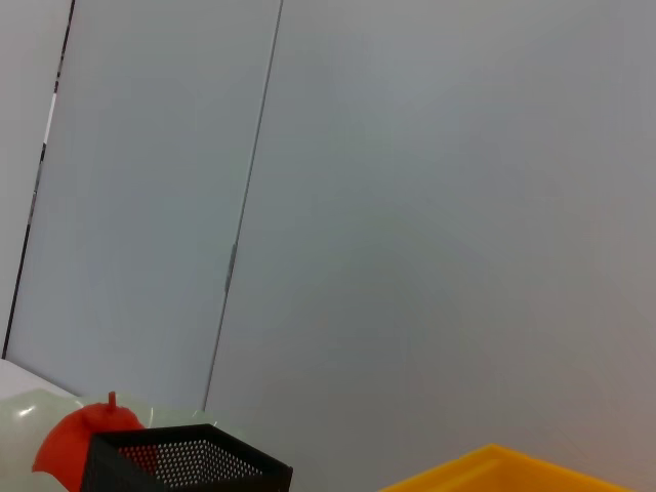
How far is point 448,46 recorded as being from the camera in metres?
0.507

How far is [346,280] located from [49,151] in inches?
20.98

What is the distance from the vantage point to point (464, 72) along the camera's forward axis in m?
0.496

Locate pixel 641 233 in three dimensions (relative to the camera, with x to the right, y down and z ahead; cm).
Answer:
(19.9, -0.9, 40.8)

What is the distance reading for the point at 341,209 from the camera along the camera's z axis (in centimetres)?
54.9

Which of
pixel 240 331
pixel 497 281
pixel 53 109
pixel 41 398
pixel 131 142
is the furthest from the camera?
pixel 53 109

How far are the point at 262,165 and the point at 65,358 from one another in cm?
37.6

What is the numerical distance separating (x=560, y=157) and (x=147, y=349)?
0.468 meters

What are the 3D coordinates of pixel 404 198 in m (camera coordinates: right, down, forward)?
(0.057, -0.041, 0.513)

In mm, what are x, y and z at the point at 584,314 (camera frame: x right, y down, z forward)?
(168, 45, 421)

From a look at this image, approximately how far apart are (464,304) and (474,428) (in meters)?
0.090

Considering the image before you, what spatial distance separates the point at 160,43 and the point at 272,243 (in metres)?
0.311

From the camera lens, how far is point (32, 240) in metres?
0.852

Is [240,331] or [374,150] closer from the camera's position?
[374,150]

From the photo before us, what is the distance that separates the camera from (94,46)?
818 mm

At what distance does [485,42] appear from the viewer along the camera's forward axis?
1.603 ft

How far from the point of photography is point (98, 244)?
2.491ft

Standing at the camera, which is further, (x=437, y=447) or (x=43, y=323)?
(x=43, y=323)

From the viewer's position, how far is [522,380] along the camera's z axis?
1.441 ft

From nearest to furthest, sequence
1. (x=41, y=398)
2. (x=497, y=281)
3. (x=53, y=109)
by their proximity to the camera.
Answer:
(x=497, y=281), (x=41, y=398), (x=53, y=109)

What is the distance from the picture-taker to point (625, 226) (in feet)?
1.357

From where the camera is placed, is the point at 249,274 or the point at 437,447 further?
the point at 249,274
